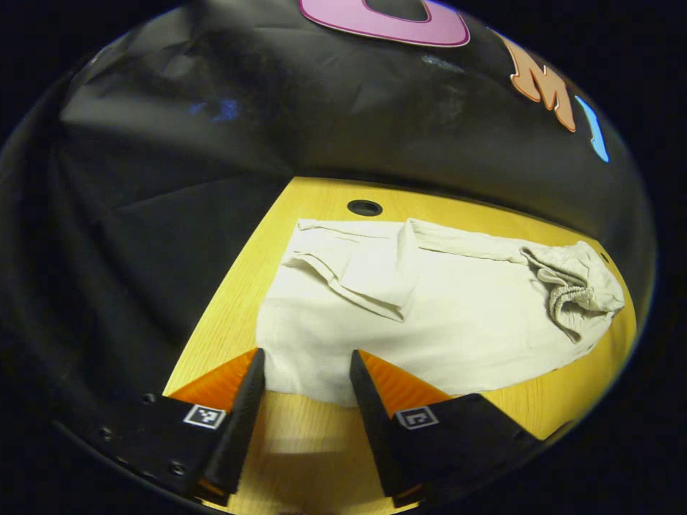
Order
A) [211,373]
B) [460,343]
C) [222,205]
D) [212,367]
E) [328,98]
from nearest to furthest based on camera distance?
[211,373] < [212,367] < [460,343] < [328,98] < [222,205]

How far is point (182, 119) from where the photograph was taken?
0.759 feet

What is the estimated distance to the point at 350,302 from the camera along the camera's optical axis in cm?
19.4

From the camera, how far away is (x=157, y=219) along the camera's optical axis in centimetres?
30.2

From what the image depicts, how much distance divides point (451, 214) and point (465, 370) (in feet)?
1.037

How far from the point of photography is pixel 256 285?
0.204 metres

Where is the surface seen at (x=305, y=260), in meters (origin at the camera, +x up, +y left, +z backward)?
(-0.003, 0.037, -0.219)

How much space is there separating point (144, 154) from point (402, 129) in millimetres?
429

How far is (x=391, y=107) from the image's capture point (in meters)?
0.287

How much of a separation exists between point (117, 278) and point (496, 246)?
63.8 cm

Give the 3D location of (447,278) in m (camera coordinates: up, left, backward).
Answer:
(-0.025, -0.111, -0.225)

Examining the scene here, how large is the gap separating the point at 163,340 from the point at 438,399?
0.524 metres

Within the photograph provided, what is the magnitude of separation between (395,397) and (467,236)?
26.2 centimetres

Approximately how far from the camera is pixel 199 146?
0.281 m

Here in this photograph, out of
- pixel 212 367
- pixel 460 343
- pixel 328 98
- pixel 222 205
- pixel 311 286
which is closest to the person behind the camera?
pixel 212 367

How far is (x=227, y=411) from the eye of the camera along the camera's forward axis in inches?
2.57

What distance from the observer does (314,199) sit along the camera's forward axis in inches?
14.22

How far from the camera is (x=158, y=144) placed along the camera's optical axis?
0.235 metres

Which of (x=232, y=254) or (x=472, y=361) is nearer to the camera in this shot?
(x=472, y=361)

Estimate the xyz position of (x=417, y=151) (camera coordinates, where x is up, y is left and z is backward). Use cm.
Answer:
(20.8, -13.5, -34.7)

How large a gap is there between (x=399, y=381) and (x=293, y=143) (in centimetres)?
39.8

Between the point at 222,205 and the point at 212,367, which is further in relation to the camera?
the point at 222,205

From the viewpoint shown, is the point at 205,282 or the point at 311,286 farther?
the point at 205,282
